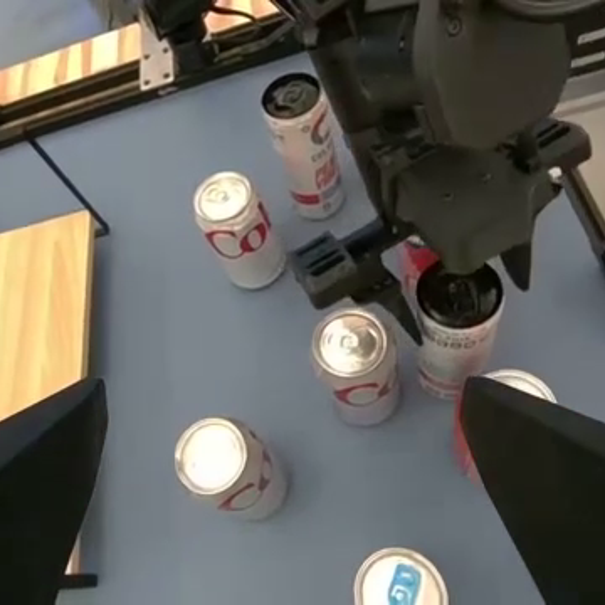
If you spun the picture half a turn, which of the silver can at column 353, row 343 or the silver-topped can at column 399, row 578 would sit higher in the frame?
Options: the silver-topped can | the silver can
the silver-topped can

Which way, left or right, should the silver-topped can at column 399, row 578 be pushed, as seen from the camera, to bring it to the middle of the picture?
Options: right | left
left

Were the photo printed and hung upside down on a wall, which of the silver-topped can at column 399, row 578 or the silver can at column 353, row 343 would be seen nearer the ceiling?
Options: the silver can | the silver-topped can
the silver-topped can

